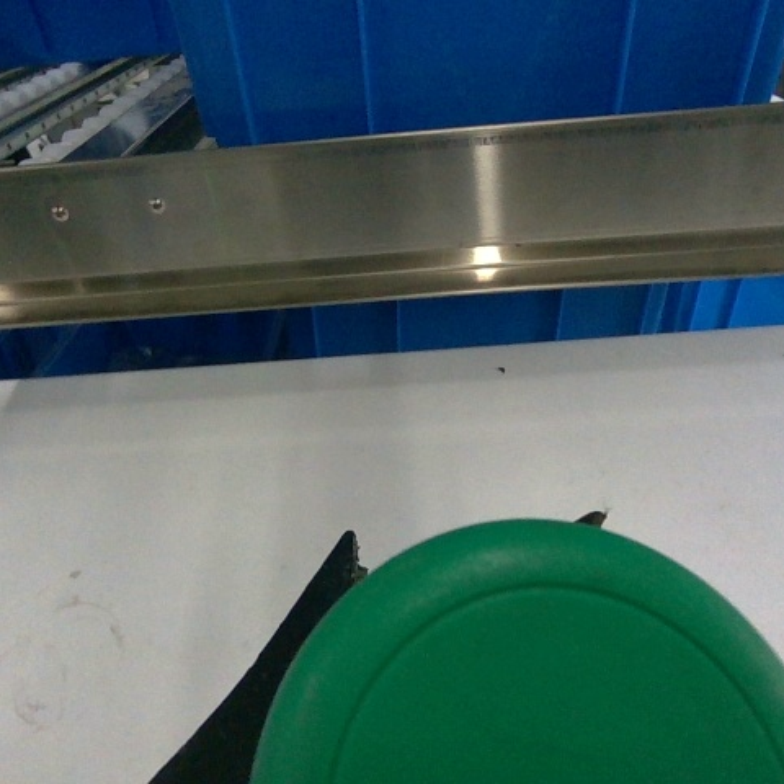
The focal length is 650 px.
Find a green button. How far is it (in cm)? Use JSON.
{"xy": [552, 672], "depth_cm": 7.2}
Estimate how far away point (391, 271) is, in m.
0.391
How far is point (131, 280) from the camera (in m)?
0.394
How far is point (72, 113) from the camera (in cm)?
73.6
